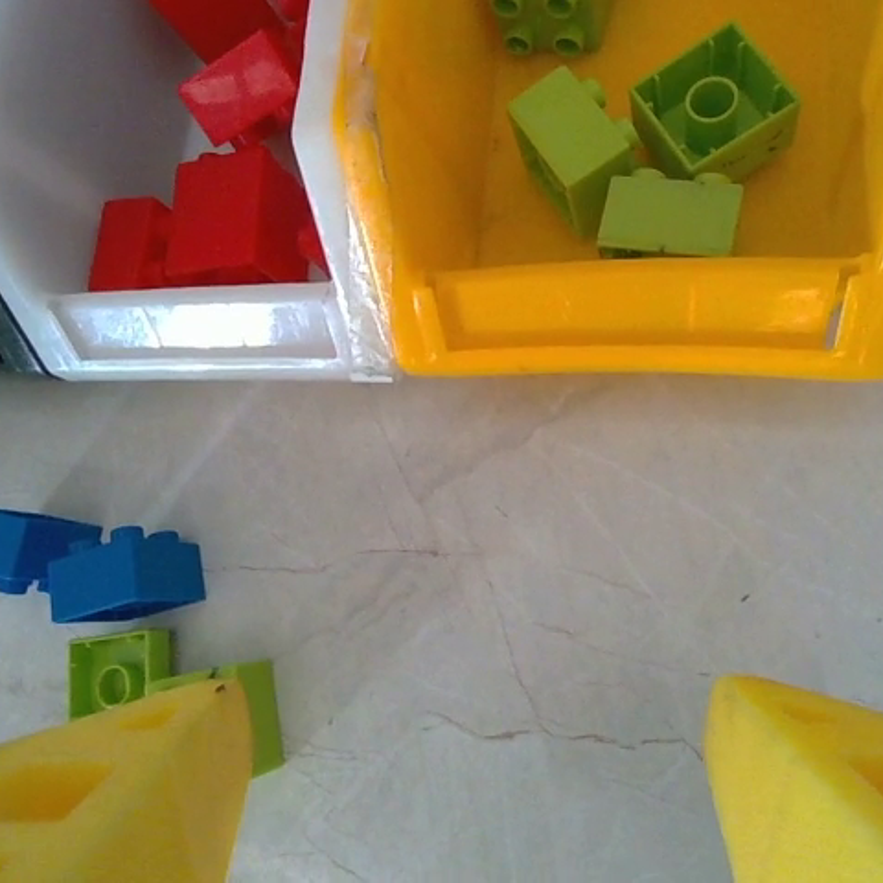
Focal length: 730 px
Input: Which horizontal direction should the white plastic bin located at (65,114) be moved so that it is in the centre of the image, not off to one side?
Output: right
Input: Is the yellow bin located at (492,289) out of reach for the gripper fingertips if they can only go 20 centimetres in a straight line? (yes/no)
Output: no
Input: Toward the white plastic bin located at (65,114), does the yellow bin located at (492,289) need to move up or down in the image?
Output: up
